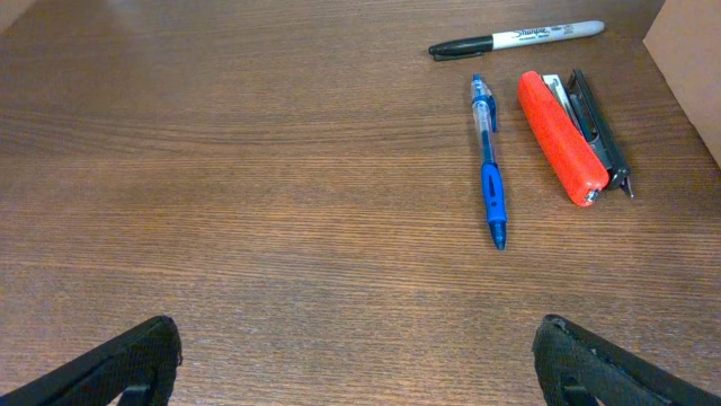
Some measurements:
[request] From where this photo was taken, how far away is the spot at pixel column 409, row 240, in cm? Just the number.
[reply] 22.2
[request] From where this photo was taken, how far away is the spot at pixel column 229, row 239, in cm? Just the number.
[reply] 24.2
[request] From where this photo was taken, how far away is the spot at pixel column 45, row 194, in cm? Just the number.
[reply] 29.2
[request] From where this photo was taken, how far away is the spot at pixel column 236, row 258, in cm? Just the number.
[reply] 23.3
